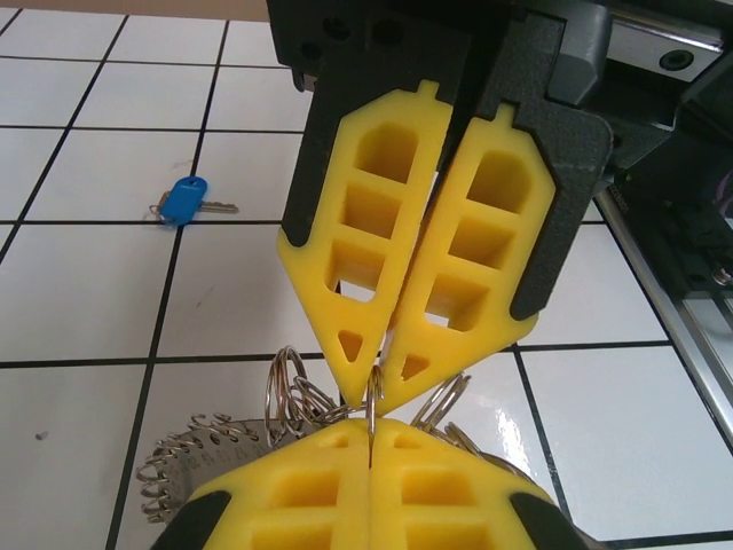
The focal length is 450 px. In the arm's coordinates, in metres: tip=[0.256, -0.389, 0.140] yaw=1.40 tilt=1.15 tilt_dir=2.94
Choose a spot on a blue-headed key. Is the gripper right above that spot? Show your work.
Blue-headed key: at (184, 205)
Spot straight below the gripper: (346, 547)
Error right in the picture ≈ -0.112 m
Error up in the picture ≈ 0.193 m
Picture right, in the arm's axes = (cos(yaw), sin(yaw)) = (cos(1.40), sin(1.40)) = (0.170, 0.985)
Picture up, in the arm's axes = (-sin(yaw), cos(yaw)) = (-0.985, 0.170)
Move = error right * picture right + error up * picture up = -0.112 * (0.170, 0.985) + 0.193 * (-0.985, 0.170) = (-0.209, -0.078) m
New position = tip + move = (0.256, -0.389) + (-0.209, -0.078) = (0.047, -0.467) m
Length of the move = sqrt((-0.209)^2 + (-0.078)^2) = 0.223 m
Lined up (within 0.02 m)? 0.223 >= 0.02, so no
